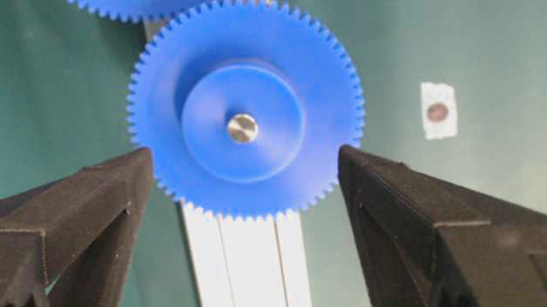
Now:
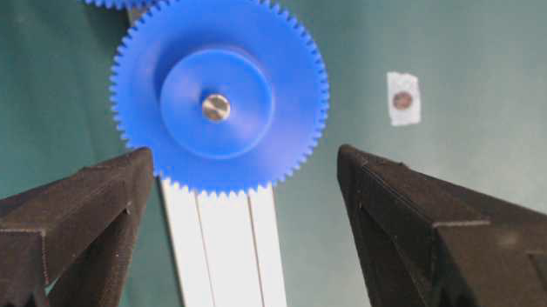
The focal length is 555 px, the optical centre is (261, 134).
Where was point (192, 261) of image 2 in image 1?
[215, 286]
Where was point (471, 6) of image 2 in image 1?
[511, 10]
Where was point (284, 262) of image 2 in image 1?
[312, 285]
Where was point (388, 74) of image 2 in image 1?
[422, 84]
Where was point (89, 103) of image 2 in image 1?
[104, 122]
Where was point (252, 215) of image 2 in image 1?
[278, 237]
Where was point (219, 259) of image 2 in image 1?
[244, 284]
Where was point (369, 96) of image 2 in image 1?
[402, 108]
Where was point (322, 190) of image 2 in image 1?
hidden
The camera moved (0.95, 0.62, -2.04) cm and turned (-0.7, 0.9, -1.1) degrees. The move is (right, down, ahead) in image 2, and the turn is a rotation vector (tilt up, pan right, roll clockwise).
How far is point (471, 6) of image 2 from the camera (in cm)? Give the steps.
In image 1: (511, 10)
Lens distortion: small
Without the rotation = (511, 10) rotated by (0.7, -0.9, 1.1) degrees = (504, 8)
Shift in x = 504 − 471 = 33 px
Pixels from centre = 504 − 261 = 243 px
Depth = (focal length × move right − pixels from centre × move ahead) ÷ shift = (555 × 0.95 − 243 × (-2.04)) ÷ 33 = (527.25 − (-495.72)) ÷ 33 = 1022.97 ÷ 33 = 31.0 cm
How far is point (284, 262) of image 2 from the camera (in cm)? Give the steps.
In image 1: (312, 285)
Lens distortion: small
Without the rotation = (312, 285) rotated by (0.7, -0.9, 1.1) degrees = (300, 278)
Shift in x = 300 − 284 = 16 px
Pixels from centre = 300 − 261 = 39 px
Depth = (focal length × move right − pixels from centre × move ahead) ÷ shift = (555 × 0.95 − 39 × (-2.04)) ÷ 16 = (527.25 − (-79.56)) ÷ 16 = 606.81 ÷ 16 = 37.9 cm
